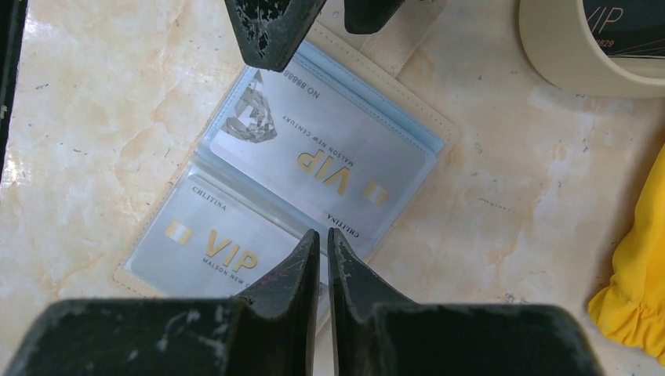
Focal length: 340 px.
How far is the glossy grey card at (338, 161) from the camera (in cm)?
16.0
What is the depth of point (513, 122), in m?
0.171
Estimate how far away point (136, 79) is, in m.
0.157
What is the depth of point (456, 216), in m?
0.176
